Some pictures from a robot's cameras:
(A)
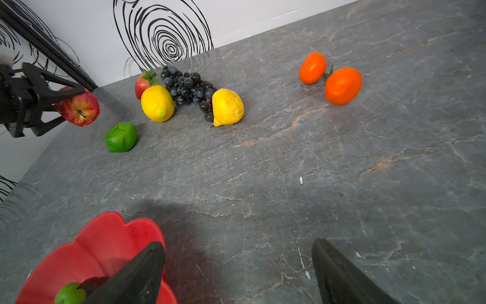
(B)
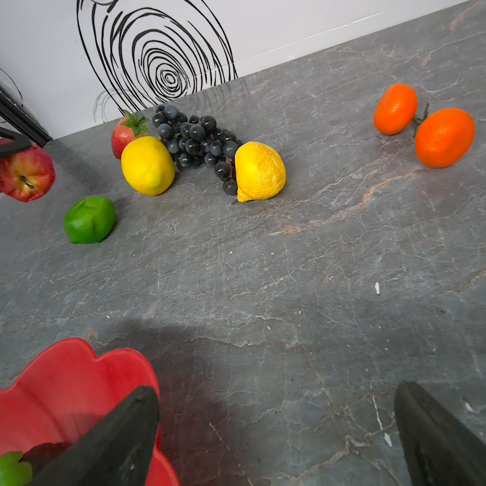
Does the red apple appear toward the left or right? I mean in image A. left
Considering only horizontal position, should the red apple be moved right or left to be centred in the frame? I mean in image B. right
